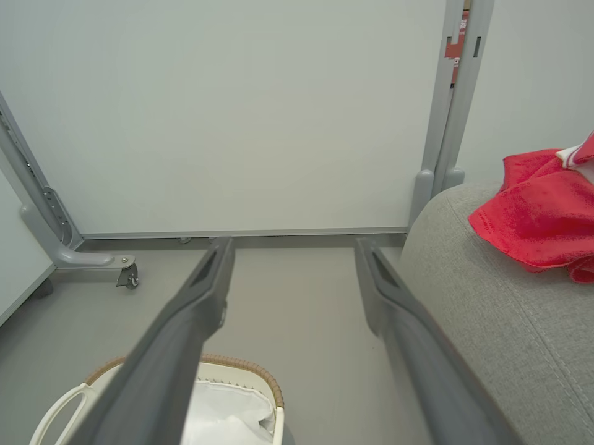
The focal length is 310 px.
> 10 inches — is the surface at (375,102) closer than that to the camera? True or false?
False
> Estimate depth: the surface at (64,40). Tell me briefly.
23 inches from the camera.
> I need to know if the surface at (421,287) is closer than 10 inches to the camera. True or false?
False
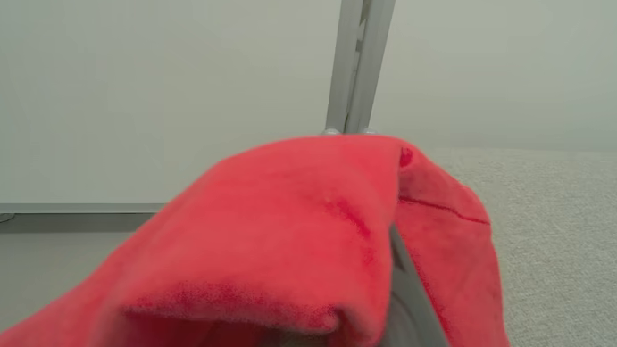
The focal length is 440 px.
> 16 inches — is the surface at (145,81) closer than that to the camera? True or false?
False
> Estimate depth: the surface at (34,146). Tell me briefly.
27 inches from the camera.
> I need to know if the surface at (412,49) is closer than 63 inches to the camera. True or false?
True
